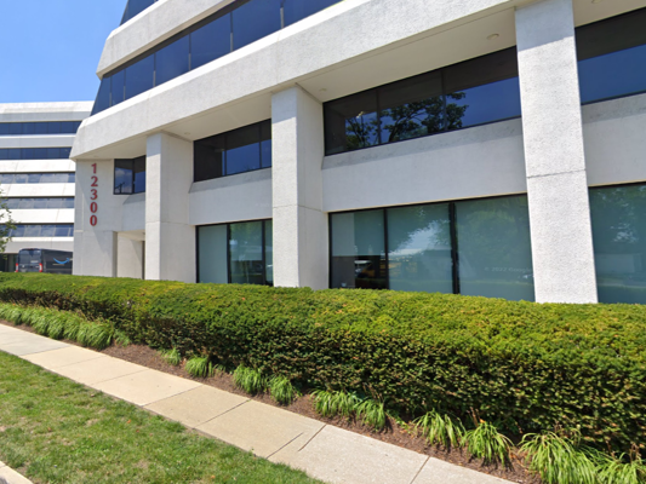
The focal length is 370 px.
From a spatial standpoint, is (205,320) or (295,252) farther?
(295,252)

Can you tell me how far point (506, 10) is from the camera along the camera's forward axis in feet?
22.4

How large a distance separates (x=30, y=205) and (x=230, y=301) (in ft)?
149

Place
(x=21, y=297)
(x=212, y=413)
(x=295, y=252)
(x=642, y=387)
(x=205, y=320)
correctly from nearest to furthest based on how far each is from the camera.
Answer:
1. (x=642, y=387)
2. (x=212, y=413)
3. (x=205, y=320)
4. (x=295, y=252)
5. (x=21, y=297)

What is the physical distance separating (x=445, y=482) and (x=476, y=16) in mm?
7737

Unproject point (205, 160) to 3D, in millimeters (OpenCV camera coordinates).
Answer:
(-4169, -2918, 13222)

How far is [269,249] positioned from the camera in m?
11.3

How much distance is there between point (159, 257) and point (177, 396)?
7536mm

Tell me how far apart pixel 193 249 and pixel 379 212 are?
7.21 m

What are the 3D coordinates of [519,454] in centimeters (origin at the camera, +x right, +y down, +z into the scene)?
(195, 210, 357)

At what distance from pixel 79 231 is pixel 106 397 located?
499 inches

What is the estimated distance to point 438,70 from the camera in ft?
28.6

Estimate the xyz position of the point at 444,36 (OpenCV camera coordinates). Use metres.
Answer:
(2.53, -4.27, 7.54)

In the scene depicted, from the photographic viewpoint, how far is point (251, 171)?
11.8 m

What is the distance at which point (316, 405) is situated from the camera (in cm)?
482

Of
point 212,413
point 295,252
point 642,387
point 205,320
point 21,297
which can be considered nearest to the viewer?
point 642,387

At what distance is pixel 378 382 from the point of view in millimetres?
4433

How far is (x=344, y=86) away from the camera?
9.56 meters

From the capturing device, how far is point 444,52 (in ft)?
26.4

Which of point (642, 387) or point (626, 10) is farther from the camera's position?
point (626, 10)

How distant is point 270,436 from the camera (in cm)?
428

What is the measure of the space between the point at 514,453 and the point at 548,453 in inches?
13.6

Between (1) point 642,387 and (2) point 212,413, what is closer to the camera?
(1) point 642,387
